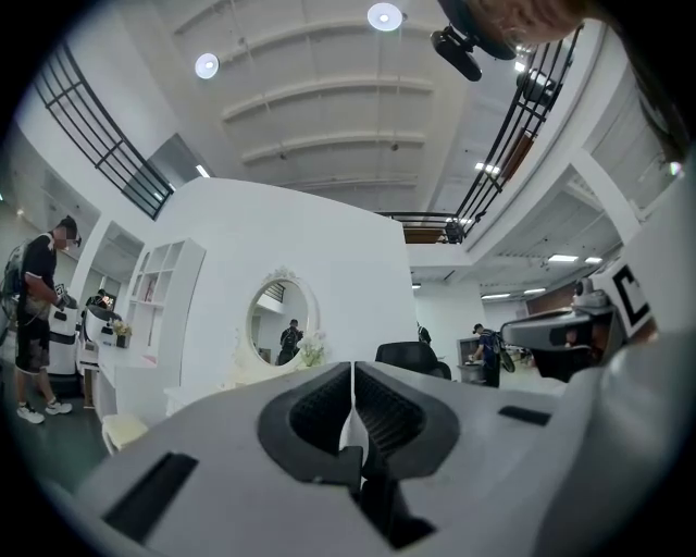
How long would a straight line from the spot at (496, 288) to the spot at (281, 149) be?
A: 2.5 m
B: 4.3 m
C: 7.4 m
C
How long would a straight line from the spot at (260, 200) to the spot at (212, 211) be?
A: 1.2 m
B: 0.4 m
C: 0.7 m
D: 0.3 m
C
How long would a straight line from the spot at (271, 205) to the spot at (224, 274) be?
A: 0.8 m
B: 1.7 m
A
Between the spot at (212, 211) and the spot at (281, 149), which is further from where the shot was taken?
A: the spot at (281, 149)
B: the spot at (212, 211)
A
depth of the spot at (271, 205)
A: 3.2 m
B: 2.2 m
C: 4.6 m
D: 1.5 m
D
